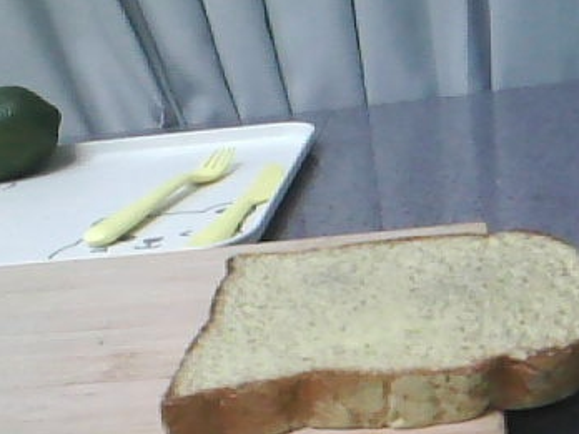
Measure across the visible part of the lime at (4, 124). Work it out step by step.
True size ≈ 6.9 cm
Edge pixels: (4, 87), (4, 180)
Apparent size = 180 − 87 = 93 px
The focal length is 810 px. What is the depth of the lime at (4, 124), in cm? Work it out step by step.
Distance = focal length × true size ÷ apparent size = 810 × 6.9 ÷ 93 = 60.1 cm
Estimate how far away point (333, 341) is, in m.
0.268
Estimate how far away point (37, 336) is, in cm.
34.7
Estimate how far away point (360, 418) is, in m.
0.251
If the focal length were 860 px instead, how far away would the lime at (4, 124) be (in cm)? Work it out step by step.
Distance = focal length × true size ÷ apparent size = 860 × 6.9 ÷ 93 = 63.8 cm
